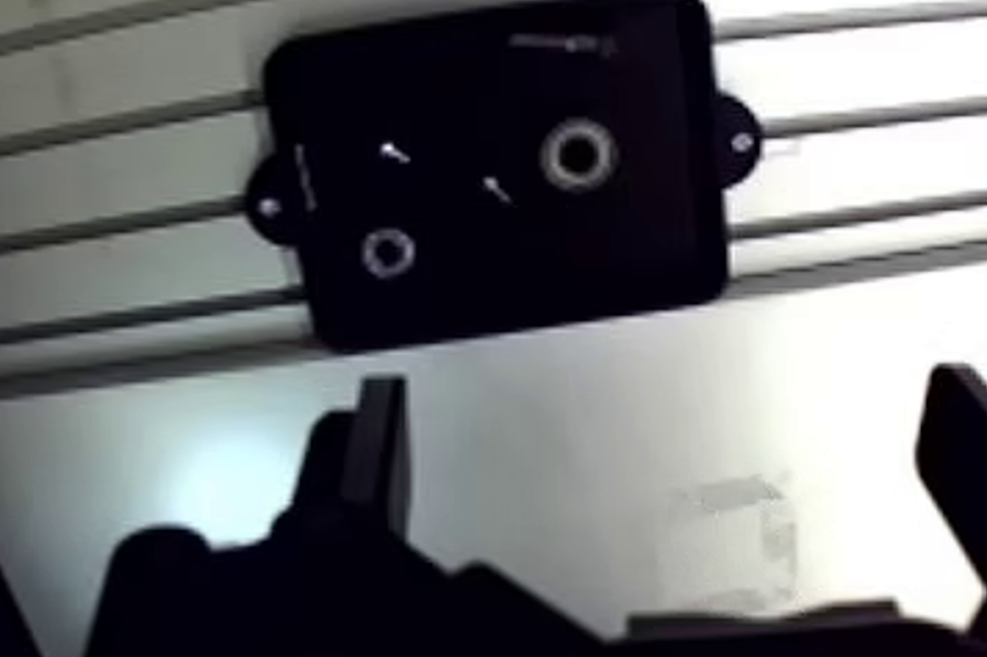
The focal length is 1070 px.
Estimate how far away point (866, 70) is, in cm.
48.3
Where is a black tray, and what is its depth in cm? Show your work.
Pixel: (658, 256)
Opposite edges: (244, 206), (760, 131)
Apparent size = √((760 − 244)² + (206 − 131)²) = 521 px
True size ≈ 24.3 cm
Distance = focal length × true size ÷ apparent size = 1070 × 24.3 ÷ 521 = 49.9 cm
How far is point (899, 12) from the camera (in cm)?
47.5
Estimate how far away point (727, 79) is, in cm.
48.4
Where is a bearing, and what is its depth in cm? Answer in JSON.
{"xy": [580, 159], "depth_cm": 48.3}
